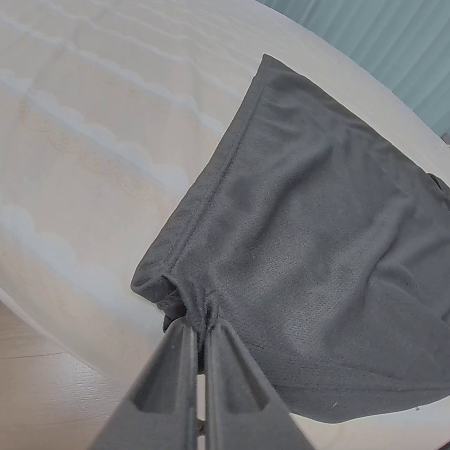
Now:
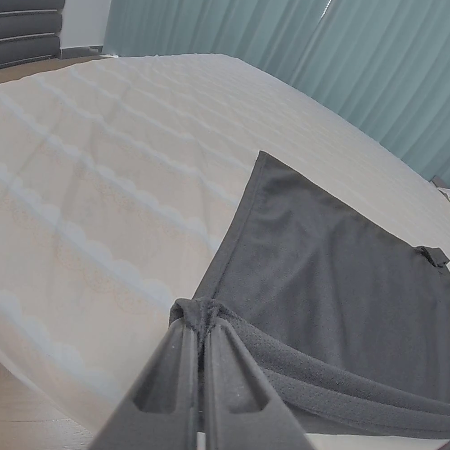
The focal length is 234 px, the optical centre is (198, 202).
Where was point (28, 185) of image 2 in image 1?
[3, 66]
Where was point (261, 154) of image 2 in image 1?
[266, 56]
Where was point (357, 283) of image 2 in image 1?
[370, 188]
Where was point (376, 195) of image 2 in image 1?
[387, 126]
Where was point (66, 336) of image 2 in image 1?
[18, 198]
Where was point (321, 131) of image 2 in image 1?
[330, 62]
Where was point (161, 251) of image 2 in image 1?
[142, 118]
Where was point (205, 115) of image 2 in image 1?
[203, 26]
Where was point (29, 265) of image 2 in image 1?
out of view
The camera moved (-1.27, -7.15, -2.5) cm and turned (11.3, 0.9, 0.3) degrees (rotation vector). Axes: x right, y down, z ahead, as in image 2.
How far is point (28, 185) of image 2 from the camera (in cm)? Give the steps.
Match in image 1: (3, 66)
Lens distortion: too large to triangulate
Depth ≈ 19.4 cm
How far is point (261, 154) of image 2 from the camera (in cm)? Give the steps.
Match in image 1: (266, 56)
Lens distortion: too large to triangulate
Depth ≈ 37.1 cm
